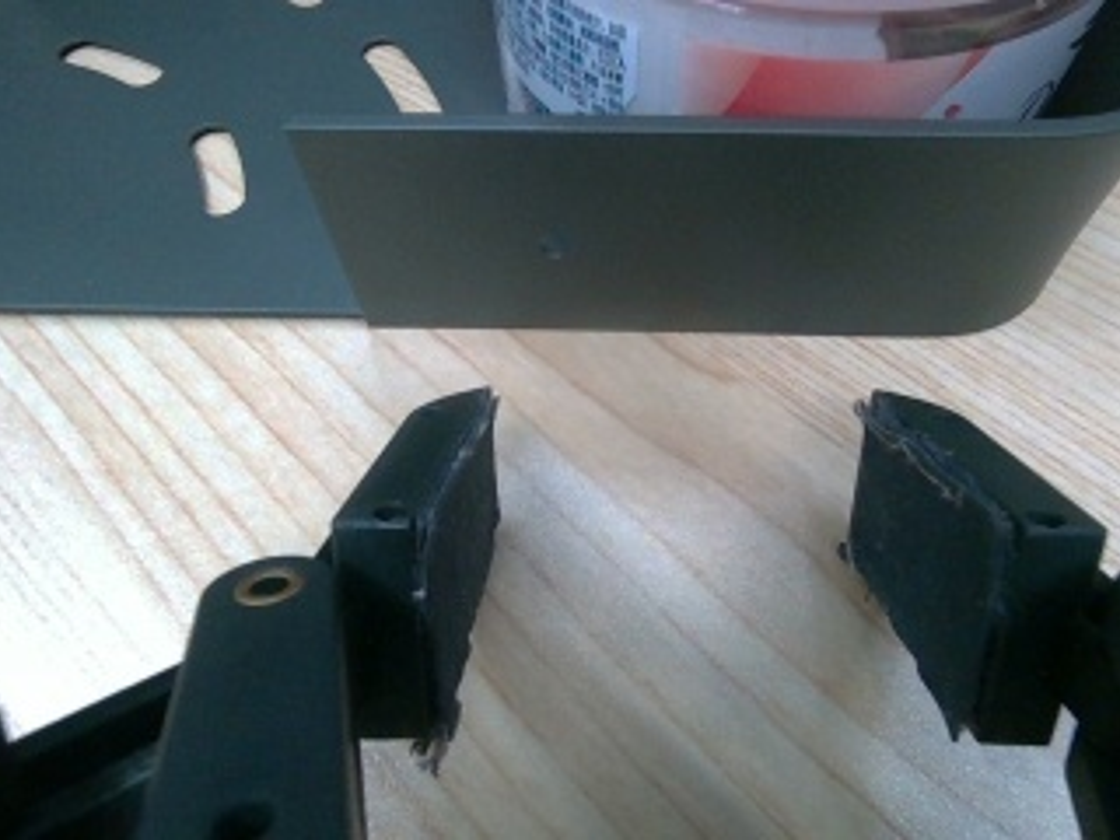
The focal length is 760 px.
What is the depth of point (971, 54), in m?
0.089
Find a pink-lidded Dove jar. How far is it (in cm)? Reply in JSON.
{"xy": [845, 61], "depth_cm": 8.8}
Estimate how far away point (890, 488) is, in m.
0.082
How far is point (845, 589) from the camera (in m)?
0.105
